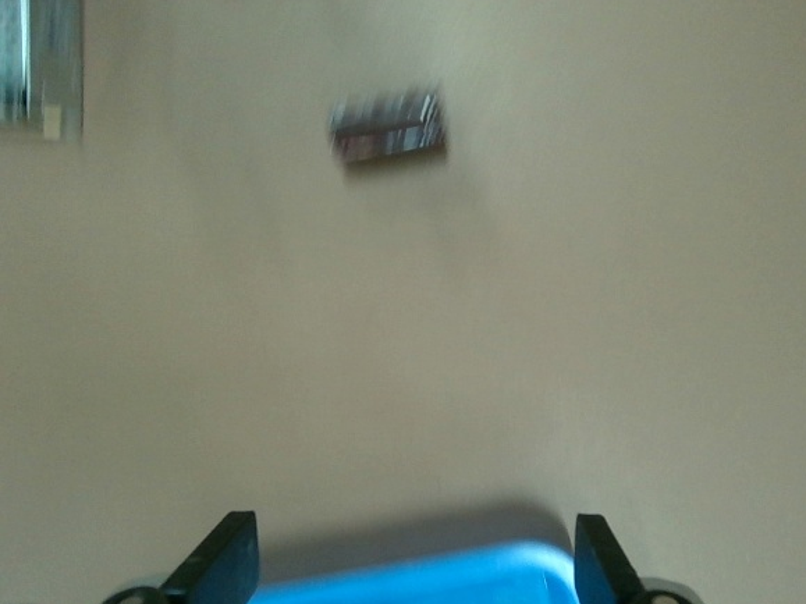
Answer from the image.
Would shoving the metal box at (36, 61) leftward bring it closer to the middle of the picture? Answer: no
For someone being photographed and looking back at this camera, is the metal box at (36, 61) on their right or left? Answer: right
